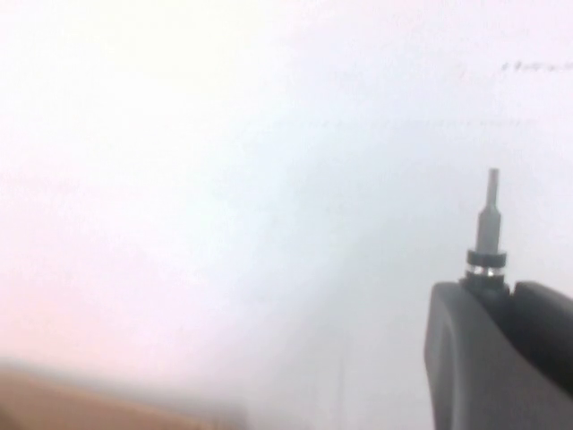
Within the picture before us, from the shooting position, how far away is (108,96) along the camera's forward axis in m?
0.277

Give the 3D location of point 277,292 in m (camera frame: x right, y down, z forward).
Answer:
(-0.001, 0.037, 0.276)

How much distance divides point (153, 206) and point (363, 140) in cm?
11.9

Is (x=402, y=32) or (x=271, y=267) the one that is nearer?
(x=402, y=32)

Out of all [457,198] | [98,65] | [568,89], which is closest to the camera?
[568,89]

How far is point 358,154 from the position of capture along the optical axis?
0.245 meters

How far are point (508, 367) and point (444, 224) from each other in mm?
170

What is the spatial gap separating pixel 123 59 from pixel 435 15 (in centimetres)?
14.8

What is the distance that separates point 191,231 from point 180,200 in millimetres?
18

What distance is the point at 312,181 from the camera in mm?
257

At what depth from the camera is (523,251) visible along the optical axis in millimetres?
237

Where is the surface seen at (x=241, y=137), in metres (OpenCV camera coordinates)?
(-0.018, -0.041, 0.261)

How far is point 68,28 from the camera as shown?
272 millimetres

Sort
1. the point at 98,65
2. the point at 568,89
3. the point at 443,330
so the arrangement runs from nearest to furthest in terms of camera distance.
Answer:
the point at 443,330 → the point at 568,89 → the point at 98,65

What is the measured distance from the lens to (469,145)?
22.9 centimetres

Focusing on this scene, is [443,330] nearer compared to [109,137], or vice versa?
[443,330]

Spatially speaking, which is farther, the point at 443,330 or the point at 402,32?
the point at 402,32

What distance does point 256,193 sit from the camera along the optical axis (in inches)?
10.57

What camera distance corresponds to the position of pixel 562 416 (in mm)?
67

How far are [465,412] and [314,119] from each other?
0.627ft

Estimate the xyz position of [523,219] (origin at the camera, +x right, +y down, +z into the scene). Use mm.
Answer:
(105, -1, 233)

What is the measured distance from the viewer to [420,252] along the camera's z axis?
251 mm

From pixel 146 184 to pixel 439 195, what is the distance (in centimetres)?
15.0
